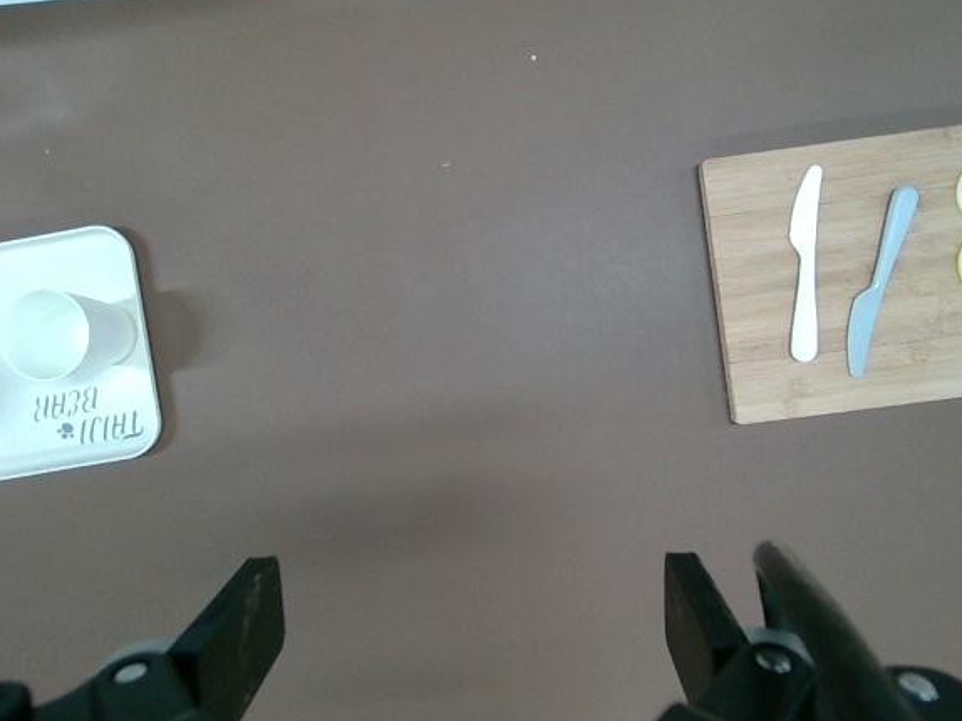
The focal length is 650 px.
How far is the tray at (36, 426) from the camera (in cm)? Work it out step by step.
True span ~ 22.1 cm
Opposite edges: (34, 236), (70, 467)
Span in the image = sqrt((70 - 34)**2 + (467 - 236)**2) = 234 px
Depth = focal length * true span / span in the image = 650 * 22.1 / 234 = 61.4 cm
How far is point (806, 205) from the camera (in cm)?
57.0
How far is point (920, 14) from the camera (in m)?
0.582
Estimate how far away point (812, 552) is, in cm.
58.4
